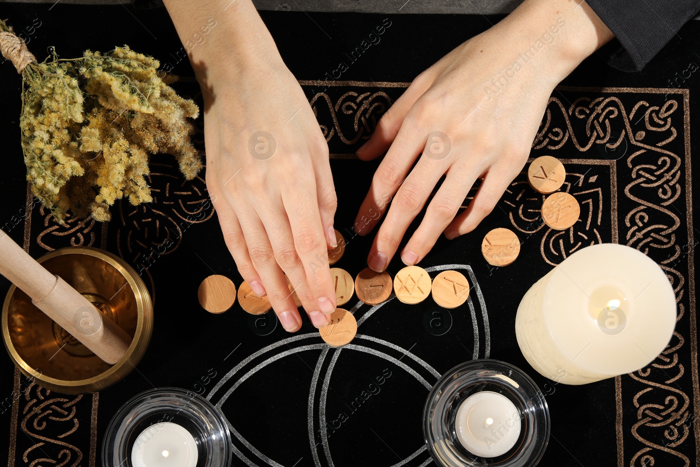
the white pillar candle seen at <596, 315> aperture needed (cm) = 6.7
